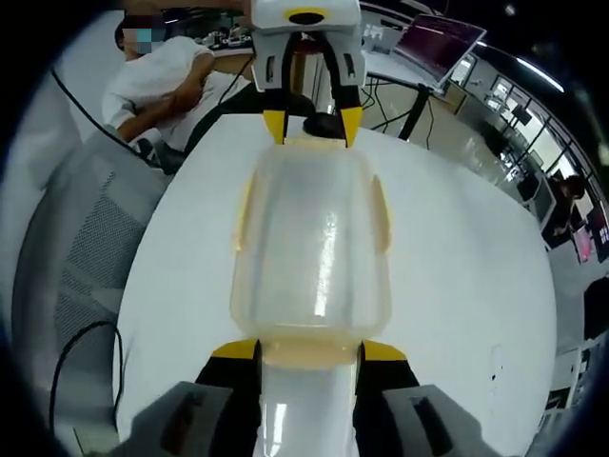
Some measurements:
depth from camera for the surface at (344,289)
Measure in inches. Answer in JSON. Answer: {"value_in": 8.5}
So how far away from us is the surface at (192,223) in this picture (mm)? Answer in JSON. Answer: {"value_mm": 239}
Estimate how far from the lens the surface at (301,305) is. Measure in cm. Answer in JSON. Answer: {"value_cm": 17.2}
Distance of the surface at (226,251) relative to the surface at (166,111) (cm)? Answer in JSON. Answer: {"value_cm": 69.8}
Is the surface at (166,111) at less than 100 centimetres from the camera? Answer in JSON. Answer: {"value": true}
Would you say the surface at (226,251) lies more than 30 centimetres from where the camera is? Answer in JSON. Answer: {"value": false}
